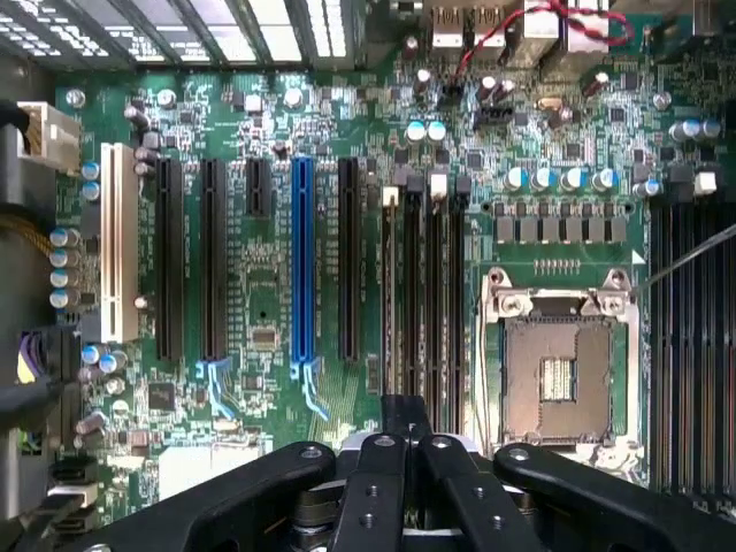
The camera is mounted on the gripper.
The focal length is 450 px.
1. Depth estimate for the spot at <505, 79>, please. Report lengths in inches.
8.2 inches.
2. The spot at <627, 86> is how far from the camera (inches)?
About 8.2 inches.
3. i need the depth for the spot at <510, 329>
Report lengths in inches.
I'd say 8.1 inches.
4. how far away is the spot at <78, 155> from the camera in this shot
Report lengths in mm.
Its depth is about 206 millimetres.
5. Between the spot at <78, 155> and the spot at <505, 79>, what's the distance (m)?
roughly 0.199 metres
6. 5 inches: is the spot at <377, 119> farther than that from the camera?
yes
